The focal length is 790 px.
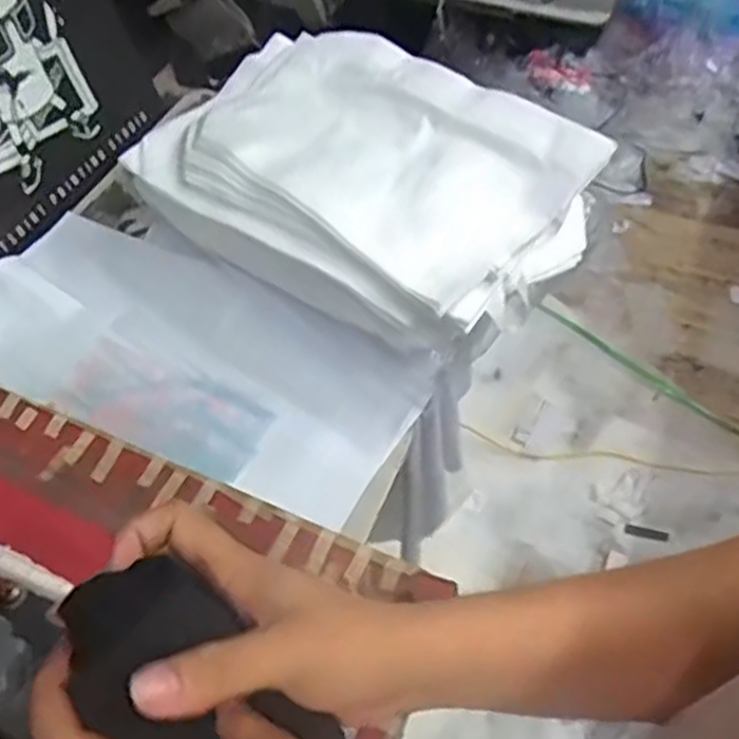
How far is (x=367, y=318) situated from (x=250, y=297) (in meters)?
0.17

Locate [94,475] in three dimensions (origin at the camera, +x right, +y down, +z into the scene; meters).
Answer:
(-0.220, 0.085, 0.631)

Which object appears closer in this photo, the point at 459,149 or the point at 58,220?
the point at 459,149

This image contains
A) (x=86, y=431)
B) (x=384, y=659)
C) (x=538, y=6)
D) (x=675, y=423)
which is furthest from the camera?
(x=675, y=423)

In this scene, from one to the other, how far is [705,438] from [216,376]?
1238 mm

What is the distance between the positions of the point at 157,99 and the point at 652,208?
4.872 ft

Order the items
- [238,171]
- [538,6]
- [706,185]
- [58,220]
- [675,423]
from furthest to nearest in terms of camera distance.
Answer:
[706,185]
[675,423]
[538,6]
[58,220]
[238,171]

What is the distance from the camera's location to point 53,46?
3.390ft

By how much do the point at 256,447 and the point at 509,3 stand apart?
976 mm

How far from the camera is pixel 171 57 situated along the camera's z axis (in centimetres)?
126.4

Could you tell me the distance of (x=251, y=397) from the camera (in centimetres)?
88.5

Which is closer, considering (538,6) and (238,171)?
(238,171)

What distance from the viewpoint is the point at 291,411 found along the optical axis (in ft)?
2.86

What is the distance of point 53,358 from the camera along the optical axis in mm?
901

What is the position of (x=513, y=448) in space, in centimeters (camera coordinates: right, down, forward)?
(31.5, 17.2, 172.3)

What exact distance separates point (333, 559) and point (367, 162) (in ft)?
1.50

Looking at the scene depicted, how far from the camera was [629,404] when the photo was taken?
1825 mm

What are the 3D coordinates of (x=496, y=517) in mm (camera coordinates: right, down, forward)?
(259, 302, 1602)

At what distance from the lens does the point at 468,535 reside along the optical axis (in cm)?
159.7

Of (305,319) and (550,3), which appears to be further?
(550,3)

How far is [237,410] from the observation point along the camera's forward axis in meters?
0.86

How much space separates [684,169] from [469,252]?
1.76 m

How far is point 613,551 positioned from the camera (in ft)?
5.16
